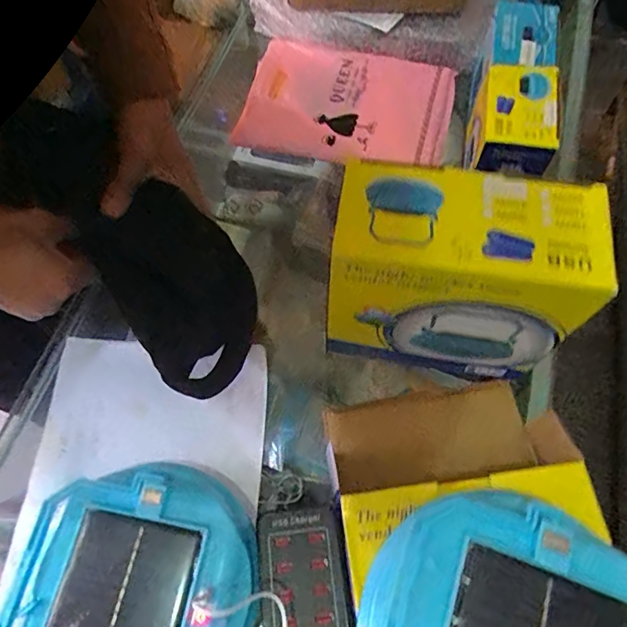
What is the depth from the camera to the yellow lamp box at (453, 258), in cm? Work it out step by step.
Edges: (329, 270), (616, 270)
Physical span across the line of sight ≈ 24.0 cm
Apparent span = 616 - 329 = 287 px
Focal length ≈ 500 px
Depth = focal length × physical span / apparent span = 500 × 24.0 / 287 = 41.8 cm
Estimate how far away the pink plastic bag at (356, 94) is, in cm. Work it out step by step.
Edges: (248, 91), (450, 123)
Physical span across the line of sight ≈ 26.0 cm
Apparent span = √((450 - 248)² + (123 - 91)²) = 205 px
Depth = focal length × physical span / apparent span = 500 × 26.0 / 205 = 63.4 cm
